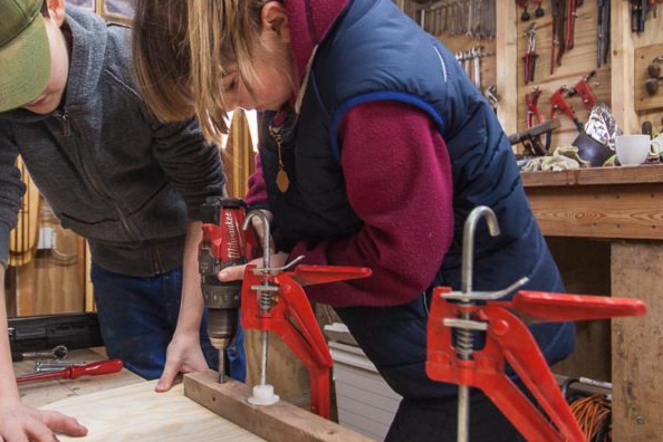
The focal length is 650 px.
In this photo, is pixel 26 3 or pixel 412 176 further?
pixel 26 3

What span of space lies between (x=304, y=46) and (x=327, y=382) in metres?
0.50

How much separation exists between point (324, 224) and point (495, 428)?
1.29ft

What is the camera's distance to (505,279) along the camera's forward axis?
3.13 ft

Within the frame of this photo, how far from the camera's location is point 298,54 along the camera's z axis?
2.78 feet

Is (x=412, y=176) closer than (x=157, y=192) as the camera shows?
Yes

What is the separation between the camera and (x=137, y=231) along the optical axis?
4.49ft

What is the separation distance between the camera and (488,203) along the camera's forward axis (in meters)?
0.91

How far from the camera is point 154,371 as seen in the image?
1433 millimetres

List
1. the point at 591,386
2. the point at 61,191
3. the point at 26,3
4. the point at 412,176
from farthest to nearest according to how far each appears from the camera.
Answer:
the point at 591,386, the point at 61,191, the point at 26,3, the point at 412,176

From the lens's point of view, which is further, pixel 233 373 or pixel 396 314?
pixel 233 373

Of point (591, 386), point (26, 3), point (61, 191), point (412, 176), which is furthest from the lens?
point (591, 386)

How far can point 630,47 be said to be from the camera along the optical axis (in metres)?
2.78

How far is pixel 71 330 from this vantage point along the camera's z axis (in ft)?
5.29

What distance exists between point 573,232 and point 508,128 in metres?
1.53

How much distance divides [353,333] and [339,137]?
0.39 meters

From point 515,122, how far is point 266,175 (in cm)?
239

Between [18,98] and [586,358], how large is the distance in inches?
90.9

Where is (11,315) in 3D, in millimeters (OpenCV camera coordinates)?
(-1217, 353, 2423)

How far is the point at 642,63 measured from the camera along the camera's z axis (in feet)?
9.11

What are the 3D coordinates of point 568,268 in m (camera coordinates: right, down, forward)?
(0.92, 0.18, 2.62)

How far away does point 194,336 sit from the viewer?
127cm

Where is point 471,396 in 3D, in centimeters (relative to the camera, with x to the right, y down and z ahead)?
(21, 26, 101)
